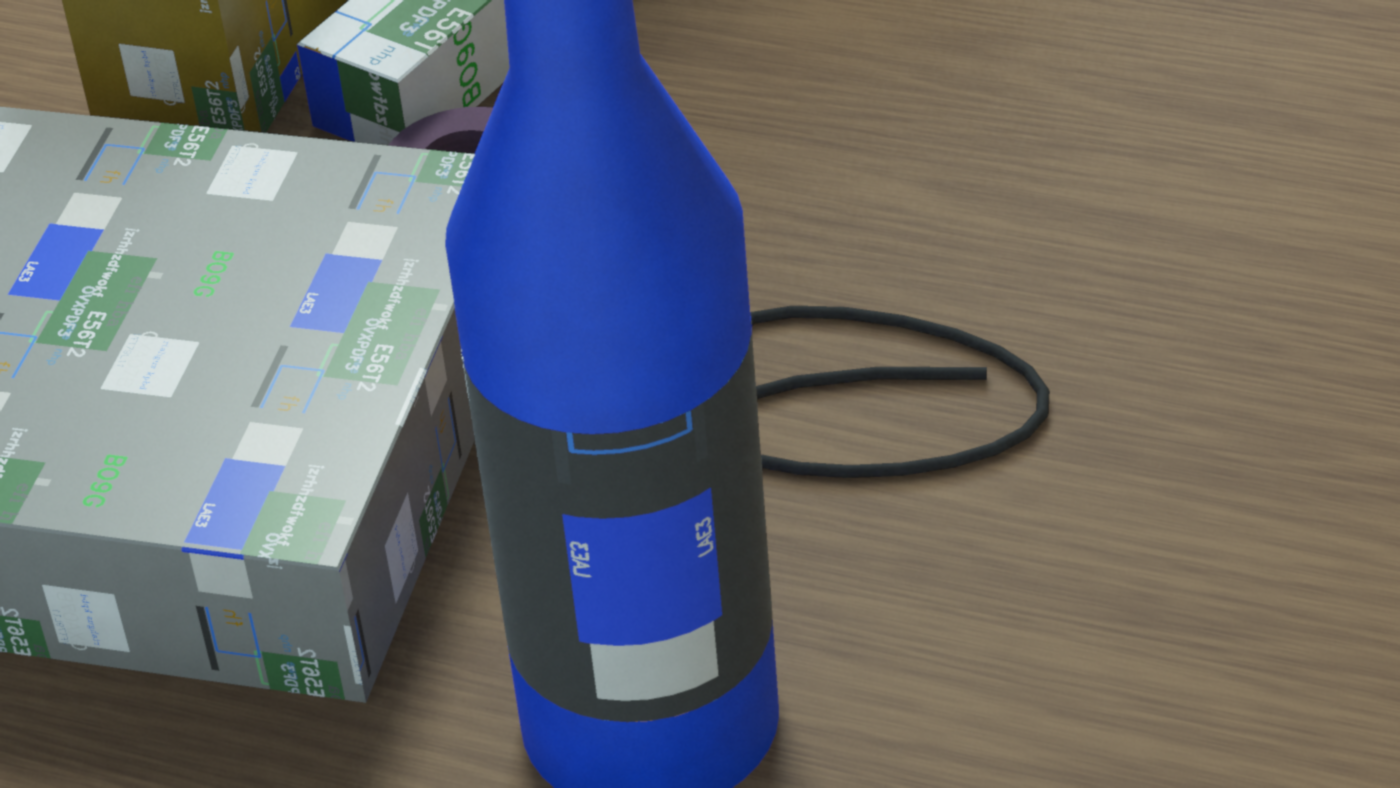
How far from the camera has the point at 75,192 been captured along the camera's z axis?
3.424ft

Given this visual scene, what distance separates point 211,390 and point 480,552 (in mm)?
97

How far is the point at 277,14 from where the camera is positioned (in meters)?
1.15

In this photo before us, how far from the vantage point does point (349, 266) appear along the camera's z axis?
39.65 inches

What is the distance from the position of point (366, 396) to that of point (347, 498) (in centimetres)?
4.3

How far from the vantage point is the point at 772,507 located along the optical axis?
1.00m

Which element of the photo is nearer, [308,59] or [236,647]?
[236,647]

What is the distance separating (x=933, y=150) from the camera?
3.682 ft

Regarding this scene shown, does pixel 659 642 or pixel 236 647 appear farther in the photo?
pixel 236 647

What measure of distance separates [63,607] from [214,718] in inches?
2.20

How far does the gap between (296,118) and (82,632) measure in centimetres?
26.7

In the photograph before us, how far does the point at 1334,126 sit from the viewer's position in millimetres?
1118

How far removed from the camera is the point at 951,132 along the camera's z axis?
1.13 meters

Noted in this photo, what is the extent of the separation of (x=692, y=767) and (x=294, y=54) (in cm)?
38.1

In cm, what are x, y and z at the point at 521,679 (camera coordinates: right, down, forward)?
(-5.0, 8.0, 90.1)

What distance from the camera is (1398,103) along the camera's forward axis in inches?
44.28

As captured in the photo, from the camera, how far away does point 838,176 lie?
111.5 cm

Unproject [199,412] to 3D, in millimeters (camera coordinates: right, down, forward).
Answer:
(-150, 6, 962)

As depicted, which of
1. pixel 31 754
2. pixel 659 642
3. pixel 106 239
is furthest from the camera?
pixel 106 239

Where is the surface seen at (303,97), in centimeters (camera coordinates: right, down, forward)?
(-14.5, -10.8, 116.9)

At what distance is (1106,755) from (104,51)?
17.65 inches

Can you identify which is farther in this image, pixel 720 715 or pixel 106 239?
pixel 106 239

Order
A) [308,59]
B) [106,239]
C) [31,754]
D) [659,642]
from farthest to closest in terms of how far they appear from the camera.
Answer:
[308,59] > [106,239] > [31,754] > [659,642]
